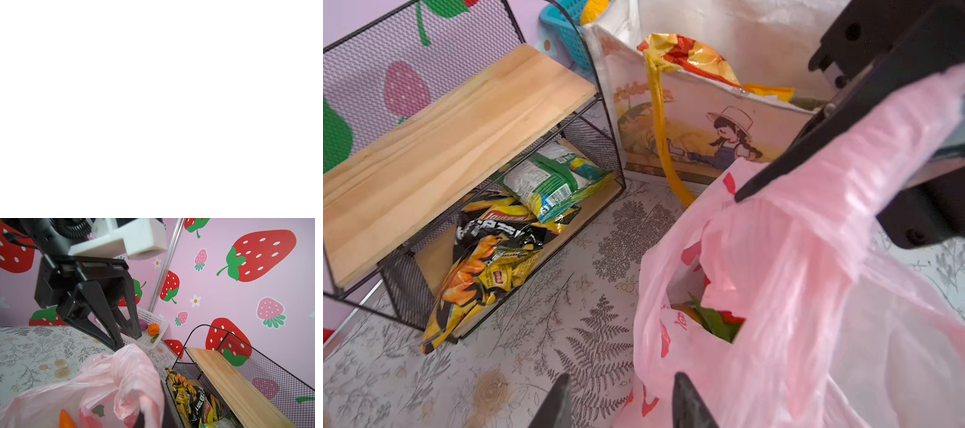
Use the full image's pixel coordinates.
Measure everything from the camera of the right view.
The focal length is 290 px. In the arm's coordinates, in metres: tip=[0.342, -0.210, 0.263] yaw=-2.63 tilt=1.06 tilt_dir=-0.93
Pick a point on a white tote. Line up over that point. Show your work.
White tote: at (693, 111)
Where the gripper would land: (673, 413)
Gap right in the image ≈ 0.054 m
Gap up in the image ≈ 0.239 m
Image right, in the arm's axes = (cos(yaw), sin(yaw)) = (cos(-2.63), sin(-2.63)) = (-0.872, -0.490)
Image up, in the arm's axes = (-sin(yaw), cos(yaw)) = (0.490, -0.872)
Move = gap right × image right + gap up × image up = 0.054 × (-0.872, -0.490) + 0.239 × (0.490, -0.872) = (0.070, -0.235) m
Target = tip + move = (0.342, -0.210) + (0.070, -0.235) = (0.412, -0.445) m
Distance to move = √(0.070² + (-0.235)²) = 0.245 m
Lined up before the move (within 0.02 m)? 0.245 ≥ 0.02, so no
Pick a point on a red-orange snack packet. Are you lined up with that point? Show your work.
Red-orange snack packet: at (690, 57)
Where the gripper would land: (673, 413)
Gap right in the image ≈ 0.058 m
Gap up in the image ≈ 0.308 m
Image right, in the arm's axes = (cos(yaw), sin(yaw)) = (cos(-2.63), sin(-2.63)) = (-0.872, -0.490)
Image up, in the arm's axes = (-sin(yaw), cos(yaw)) = (0.490, -0.872)
Move = gap right × image right + gap up × image up = 0.058 × (-0.872, -0.490) + 0.308 × (0.490, -0.872) = (0.100, -0.297) m
Target = tip + move = (0.342, -0.210) + (0.100, -0.297) = (0.442, -0.507) m
Distance to move = √(0.100² + (-0.297)²) = 0.313 m
Lined up (within 0.02 m)? 0.313 ≥ 0.02, so no
